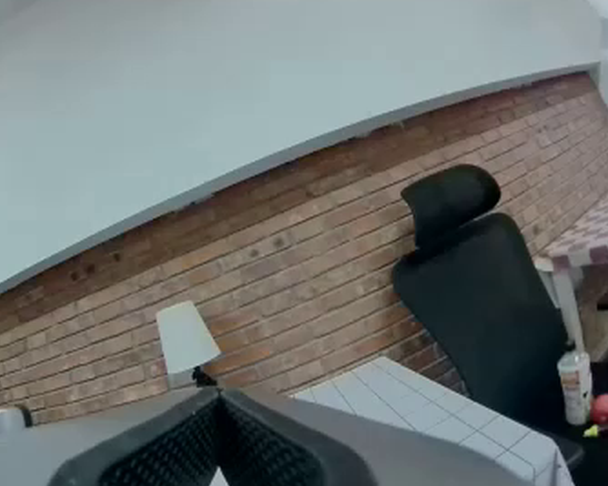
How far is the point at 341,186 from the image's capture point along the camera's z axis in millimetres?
960

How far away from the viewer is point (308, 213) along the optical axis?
92.4cm

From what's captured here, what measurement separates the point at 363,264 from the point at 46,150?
1.202 m

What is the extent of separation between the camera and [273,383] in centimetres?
80.4

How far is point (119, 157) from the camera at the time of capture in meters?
0.730

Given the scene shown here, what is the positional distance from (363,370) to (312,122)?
0.751 metres

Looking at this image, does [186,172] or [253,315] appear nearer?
[186,172]

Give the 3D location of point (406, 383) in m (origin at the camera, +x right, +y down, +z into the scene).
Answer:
(0.251, 0.316, 0.612)

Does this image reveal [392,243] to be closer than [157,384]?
No

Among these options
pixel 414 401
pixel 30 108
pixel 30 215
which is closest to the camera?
pixel 414 401

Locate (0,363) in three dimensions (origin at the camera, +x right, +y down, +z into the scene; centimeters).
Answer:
(-119.9, 50.5, 62.2)

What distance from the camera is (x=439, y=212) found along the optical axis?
78.5cm

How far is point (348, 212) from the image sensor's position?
946 millimetres

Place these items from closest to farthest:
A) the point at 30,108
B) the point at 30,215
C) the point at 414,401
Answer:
the point at 414,401 < the point at 30,215 < the point at 30,108

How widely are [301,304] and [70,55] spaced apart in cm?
140.8

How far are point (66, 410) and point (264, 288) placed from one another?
2.888 feet

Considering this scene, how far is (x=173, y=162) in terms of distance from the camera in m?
0.752

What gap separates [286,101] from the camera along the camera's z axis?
2.762 feet

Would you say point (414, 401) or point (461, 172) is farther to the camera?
point (461, 172)

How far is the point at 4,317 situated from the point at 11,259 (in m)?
0.333

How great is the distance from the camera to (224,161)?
2.540ft

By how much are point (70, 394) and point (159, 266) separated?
0.606 m

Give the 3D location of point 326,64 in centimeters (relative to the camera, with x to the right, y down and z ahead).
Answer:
(10.6, -61.1, 89.4)
